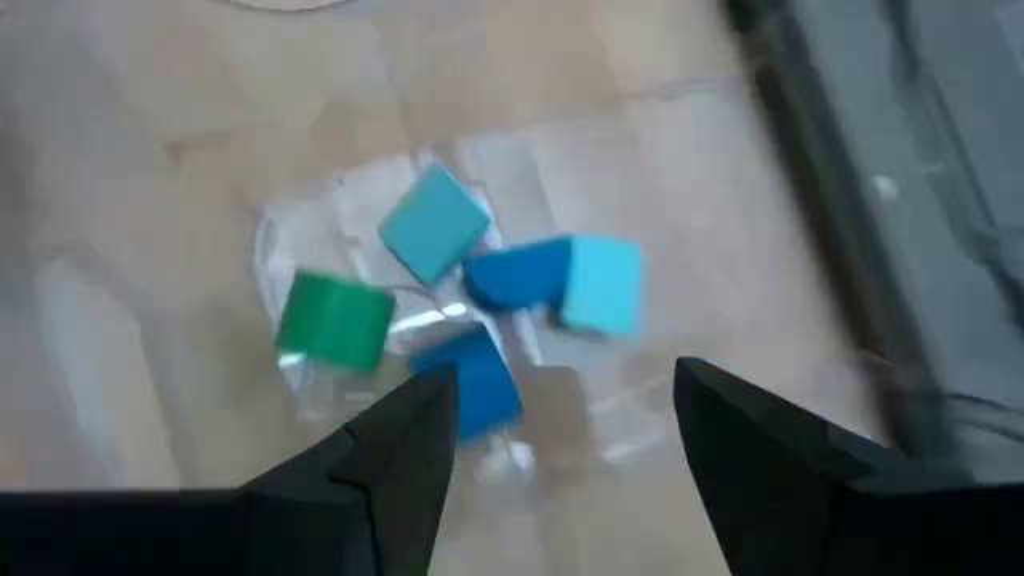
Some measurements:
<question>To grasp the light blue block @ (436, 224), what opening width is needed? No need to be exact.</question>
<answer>35 millimeters</answer>
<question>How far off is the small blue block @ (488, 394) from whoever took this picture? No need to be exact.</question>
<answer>185 millimeters</answer>
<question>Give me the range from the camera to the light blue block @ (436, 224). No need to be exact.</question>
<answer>191 millimeters</answer>
